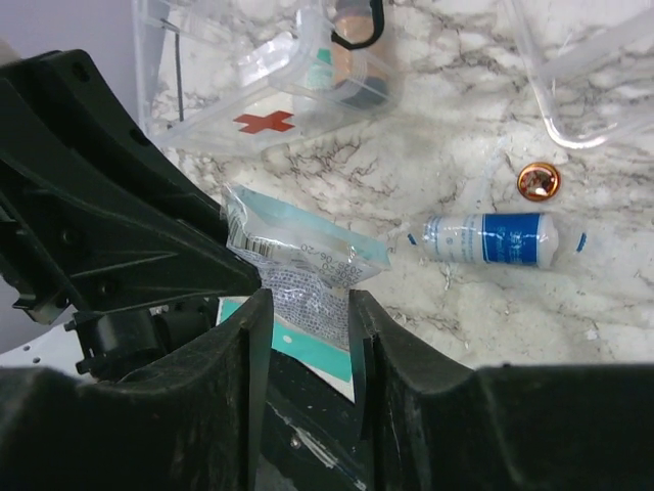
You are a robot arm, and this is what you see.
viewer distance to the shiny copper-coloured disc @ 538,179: 0.264 metres
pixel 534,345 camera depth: 0.273 metres
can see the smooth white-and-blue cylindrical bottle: Yes
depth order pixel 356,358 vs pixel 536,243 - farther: Pixel 536,243
